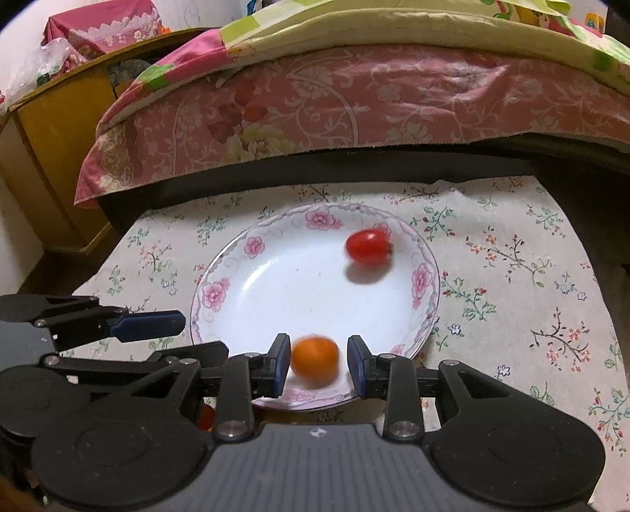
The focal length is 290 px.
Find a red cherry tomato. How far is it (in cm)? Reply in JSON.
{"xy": [368, 246], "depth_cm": 22.0}
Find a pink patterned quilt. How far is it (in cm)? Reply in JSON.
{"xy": [373, 95], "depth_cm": 25.5}
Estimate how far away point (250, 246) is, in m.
0.26
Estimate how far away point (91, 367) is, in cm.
9.2
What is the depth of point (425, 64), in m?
0.22
